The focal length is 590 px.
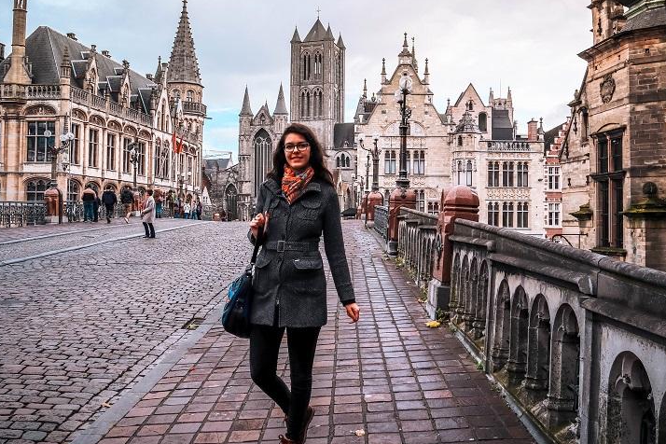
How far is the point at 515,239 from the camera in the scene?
4357 mm

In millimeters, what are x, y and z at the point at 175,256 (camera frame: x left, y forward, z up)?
(4013, 14954, -887)

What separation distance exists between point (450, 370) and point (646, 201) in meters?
15.1

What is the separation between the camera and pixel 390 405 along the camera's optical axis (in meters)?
4.55

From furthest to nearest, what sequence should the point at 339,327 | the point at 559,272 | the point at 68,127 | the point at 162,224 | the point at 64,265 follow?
the point at 68,127 > the point at 162,224 > the point at 64,265 > the point at 339,327 > the point at 559,272

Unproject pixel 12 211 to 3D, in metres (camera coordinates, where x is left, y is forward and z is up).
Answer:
(14.80, 26.77, 0.50)

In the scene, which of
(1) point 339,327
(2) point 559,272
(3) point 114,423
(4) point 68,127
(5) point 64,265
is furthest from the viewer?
(4) point 68,127

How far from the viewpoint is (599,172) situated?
20.5 metres

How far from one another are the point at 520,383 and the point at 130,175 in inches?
2037

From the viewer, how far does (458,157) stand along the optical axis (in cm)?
5327

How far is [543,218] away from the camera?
5402cm

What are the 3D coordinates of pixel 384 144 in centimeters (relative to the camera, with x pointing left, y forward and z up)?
(-475, 5403, 719)

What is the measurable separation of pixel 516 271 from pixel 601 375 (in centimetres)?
147

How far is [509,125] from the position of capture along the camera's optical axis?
204 ft

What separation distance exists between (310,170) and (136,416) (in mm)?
2339

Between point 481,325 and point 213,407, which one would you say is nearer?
point 213,407

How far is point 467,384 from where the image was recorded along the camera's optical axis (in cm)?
496

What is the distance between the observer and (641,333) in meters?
2.51

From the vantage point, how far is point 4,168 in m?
42.2

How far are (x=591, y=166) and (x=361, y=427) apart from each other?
1912 centimetres

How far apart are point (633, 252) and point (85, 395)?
1754 centimetres

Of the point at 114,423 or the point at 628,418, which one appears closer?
the point at 628,418

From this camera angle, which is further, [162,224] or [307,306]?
[162,224]
